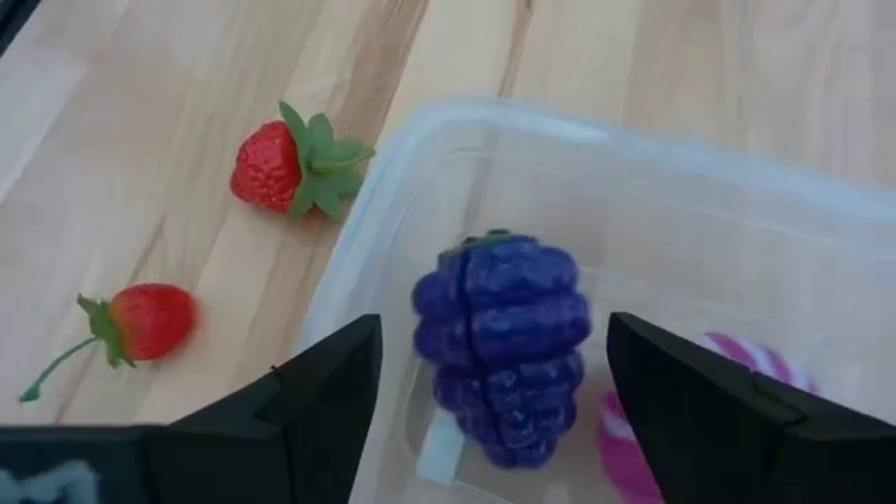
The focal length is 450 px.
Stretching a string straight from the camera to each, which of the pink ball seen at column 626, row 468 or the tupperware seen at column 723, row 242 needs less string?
the pink ball

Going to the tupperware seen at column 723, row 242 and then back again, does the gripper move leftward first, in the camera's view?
no

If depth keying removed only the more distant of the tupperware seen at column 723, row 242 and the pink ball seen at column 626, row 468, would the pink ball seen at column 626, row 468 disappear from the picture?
no

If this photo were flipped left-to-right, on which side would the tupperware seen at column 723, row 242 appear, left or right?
left

